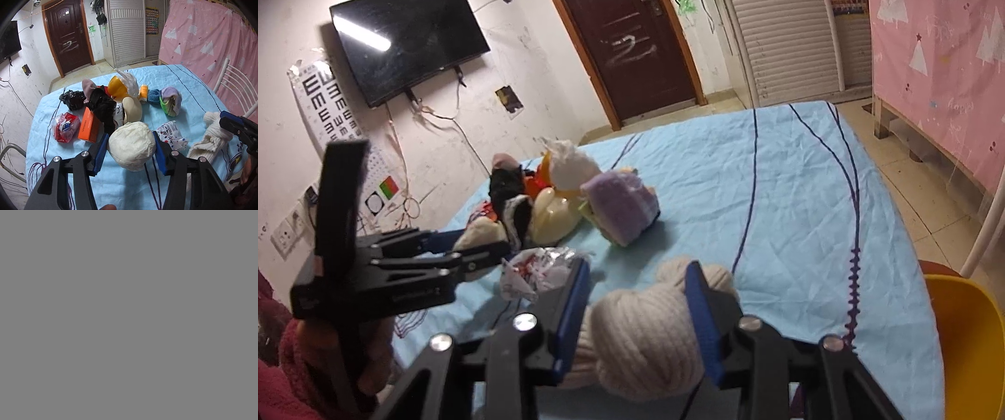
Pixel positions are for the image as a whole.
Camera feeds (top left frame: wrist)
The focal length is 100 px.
Need to know how much deeper the table at (185, 77) is than the white plastic bag at (130, 84). Give it in millimetres.

About 110 mm

Need to know how much deeper the orange bowl-like shell at (115, 88) is than the crumpled cream-white paper wad at (132, 145). Give it in millimetres.

About 93 mm

Need to know how much deeper the black plastic bag at (72, 100) is than the black fuzzy garment at (103, 106). Give it in millimetres.

About 53 mm

